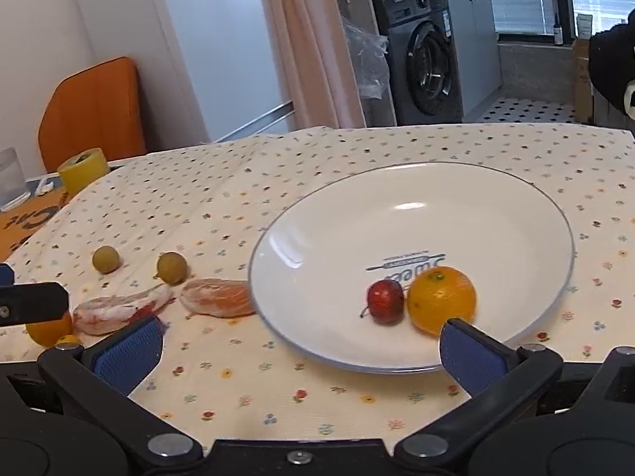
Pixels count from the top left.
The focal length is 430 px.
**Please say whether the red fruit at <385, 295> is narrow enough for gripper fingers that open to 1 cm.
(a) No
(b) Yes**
a

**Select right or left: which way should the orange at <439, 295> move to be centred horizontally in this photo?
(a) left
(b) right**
a

